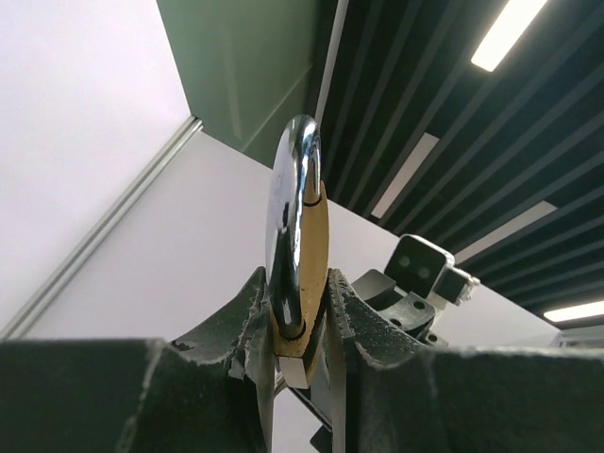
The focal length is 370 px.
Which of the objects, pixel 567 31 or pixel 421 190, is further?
pixel 421 190

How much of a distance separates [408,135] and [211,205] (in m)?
1.555

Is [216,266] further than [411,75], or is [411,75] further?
[411,75]

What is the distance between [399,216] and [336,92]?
125.2cm

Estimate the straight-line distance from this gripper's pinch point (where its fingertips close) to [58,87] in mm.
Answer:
560

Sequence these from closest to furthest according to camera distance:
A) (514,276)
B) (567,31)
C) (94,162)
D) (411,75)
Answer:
(94,162) < (567,31) < (411,75) < (514,276)

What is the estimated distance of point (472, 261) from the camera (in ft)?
9.670

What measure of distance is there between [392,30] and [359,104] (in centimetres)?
51.4

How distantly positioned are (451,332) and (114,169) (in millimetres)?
796

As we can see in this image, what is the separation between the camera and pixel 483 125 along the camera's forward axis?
1783 millimetres

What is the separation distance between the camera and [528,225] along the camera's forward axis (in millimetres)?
2248

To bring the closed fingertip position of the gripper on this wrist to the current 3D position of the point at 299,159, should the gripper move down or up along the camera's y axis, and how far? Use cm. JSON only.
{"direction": "up", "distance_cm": 3.6}

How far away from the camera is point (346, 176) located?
280.3cm

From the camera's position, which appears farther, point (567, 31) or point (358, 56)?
point (358, 56)

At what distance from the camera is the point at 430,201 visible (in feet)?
8.371

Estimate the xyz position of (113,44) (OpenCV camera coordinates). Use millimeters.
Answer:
(-297, -292, 576)

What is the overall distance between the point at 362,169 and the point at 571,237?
1333mm

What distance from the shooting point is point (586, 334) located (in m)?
0.778

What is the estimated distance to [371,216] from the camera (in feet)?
10.371

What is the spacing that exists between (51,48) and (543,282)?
123.28 inches

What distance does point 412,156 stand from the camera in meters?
2.250

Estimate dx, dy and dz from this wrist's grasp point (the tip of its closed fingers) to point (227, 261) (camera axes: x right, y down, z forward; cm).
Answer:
(-16.6, 5.3, 67.8)

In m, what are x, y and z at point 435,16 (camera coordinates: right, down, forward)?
(0.526, -0.845, 1.448)

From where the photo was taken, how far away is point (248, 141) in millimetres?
1633

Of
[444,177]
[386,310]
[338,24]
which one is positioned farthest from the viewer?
[444,177]

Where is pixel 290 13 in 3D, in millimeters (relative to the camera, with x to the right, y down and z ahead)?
(-45, -795, 1348)

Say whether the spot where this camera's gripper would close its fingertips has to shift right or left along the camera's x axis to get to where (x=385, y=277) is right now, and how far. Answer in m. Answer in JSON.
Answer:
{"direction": "right", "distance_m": 0.060}
